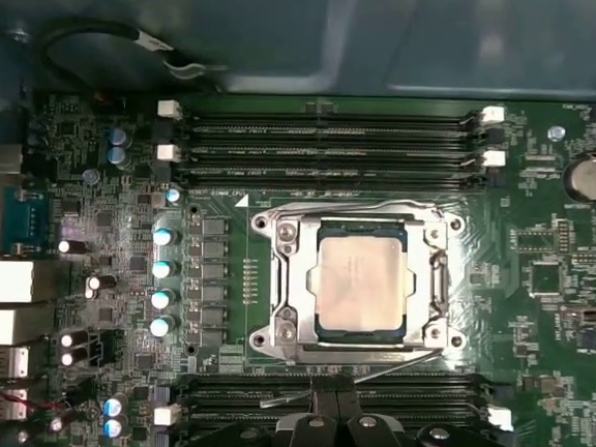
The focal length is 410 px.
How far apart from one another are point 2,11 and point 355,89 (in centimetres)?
13.8

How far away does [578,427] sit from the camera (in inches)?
7.52

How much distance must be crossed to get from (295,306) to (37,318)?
11.3 cm

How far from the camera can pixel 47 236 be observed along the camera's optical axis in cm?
19.5

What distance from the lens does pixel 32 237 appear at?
0.189m

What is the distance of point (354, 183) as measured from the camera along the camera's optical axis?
19.7cm

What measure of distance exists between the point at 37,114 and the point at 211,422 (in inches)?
6.60

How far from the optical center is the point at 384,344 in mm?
188

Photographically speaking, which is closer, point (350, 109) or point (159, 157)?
point (159, 157)

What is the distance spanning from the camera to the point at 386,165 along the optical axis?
0.197m

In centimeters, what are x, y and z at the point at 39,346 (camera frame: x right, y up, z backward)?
(-11.6, -5.5, -18.4)

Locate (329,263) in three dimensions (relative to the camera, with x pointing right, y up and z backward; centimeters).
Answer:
(1.5, -1.8, -18.8)

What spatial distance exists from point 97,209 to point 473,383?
0.644 feet

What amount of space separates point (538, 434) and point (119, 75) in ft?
0.843

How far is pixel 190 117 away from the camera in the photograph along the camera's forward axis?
195 millimetres

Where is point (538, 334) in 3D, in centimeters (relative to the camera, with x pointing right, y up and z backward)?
(11.7, -5.4, -19.4)

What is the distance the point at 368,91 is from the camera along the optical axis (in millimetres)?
200

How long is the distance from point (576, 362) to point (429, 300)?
0.081 metres

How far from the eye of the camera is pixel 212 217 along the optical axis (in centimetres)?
19.6
